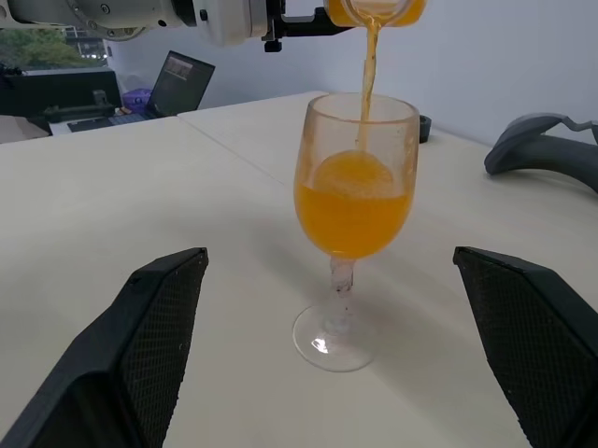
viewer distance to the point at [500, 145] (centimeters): 50
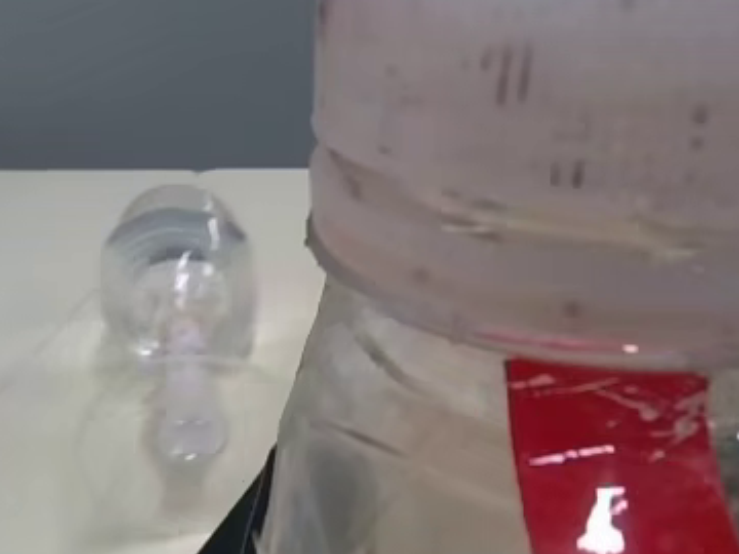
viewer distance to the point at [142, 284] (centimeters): 35
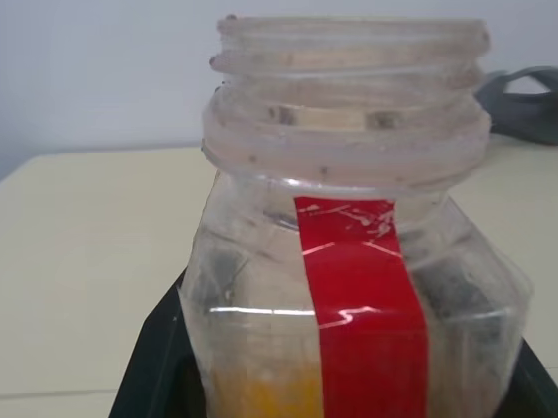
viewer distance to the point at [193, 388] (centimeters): 6
